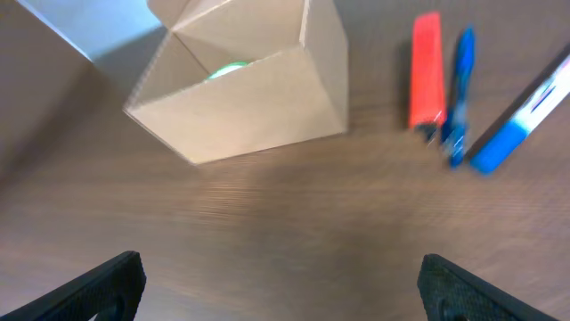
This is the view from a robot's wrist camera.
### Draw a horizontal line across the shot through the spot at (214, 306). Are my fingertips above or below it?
Above

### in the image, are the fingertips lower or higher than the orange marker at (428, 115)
Lower

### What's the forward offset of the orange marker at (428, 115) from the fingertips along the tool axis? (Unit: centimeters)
12.7 cm

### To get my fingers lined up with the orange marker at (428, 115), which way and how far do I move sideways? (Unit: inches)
Right: 4.0 in

